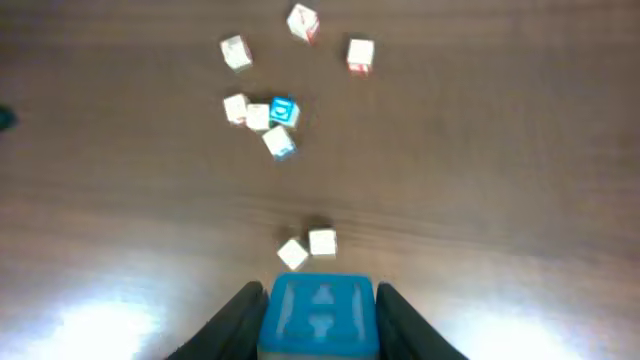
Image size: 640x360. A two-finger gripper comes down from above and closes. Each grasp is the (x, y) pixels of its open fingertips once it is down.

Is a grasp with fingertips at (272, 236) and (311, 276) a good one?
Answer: Yes

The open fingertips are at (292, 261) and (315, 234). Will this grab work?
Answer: No

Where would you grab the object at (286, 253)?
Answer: [[289, 221], [303, 281]]

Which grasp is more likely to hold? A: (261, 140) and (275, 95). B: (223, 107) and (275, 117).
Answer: A

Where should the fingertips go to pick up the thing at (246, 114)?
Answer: [[260, 140], [267, 102]]

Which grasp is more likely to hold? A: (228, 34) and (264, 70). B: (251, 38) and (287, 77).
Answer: A

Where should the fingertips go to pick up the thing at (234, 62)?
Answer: [[224, 63], [256, 50]]

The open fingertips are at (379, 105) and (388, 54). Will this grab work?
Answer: No

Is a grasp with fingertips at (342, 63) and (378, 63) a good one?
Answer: Yes

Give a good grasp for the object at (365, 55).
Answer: [[342, 60], [379, 61]]

